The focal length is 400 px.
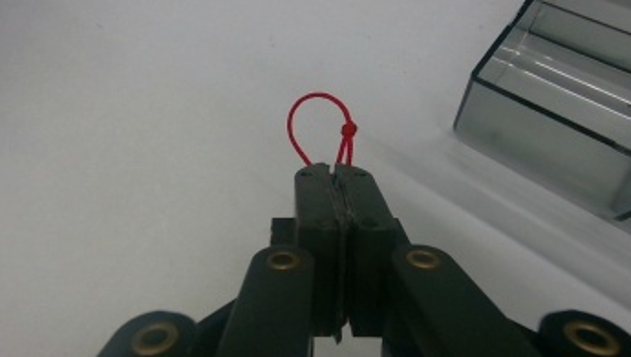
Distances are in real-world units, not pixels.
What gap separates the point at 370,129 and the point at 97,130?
0.130 metres

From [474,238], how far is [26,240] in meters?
0.186

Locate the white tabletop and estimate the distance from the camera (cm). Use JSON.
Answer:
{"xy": [92, 138], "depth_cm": 18.6}

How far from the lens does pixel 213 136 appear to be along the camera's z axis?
0.179m

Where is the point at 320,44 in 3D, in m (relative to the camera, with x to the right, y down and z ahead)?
(0.002, -0.065, 0.194)

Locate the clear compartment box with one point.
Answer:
(577, 92)

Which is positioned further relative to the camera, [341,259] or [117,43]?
[117,43]

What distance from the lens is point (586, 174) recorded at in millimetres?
129

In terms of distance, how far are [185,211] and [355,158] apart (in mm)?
75

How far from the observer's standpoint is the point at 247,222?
161 millimetres

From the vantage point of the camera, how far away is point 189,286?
153mm

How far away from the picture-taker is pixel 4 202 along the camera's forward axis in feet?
0.579

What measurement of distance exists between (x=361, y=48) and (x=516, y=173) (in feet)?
0.290

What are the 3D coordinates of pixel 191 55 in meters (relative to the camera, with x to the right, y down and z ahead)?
(-0.064, -0.063, 0.200)

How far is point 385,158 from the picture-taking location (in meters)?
0.166

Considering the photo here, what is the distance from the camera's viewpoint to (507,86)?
171 millimetres

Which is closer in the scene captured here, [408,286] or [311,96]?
[408,286]

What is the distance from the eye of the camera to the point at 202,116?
0.184 meters

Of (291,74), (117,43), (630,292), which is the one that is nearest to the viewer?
(630,292)
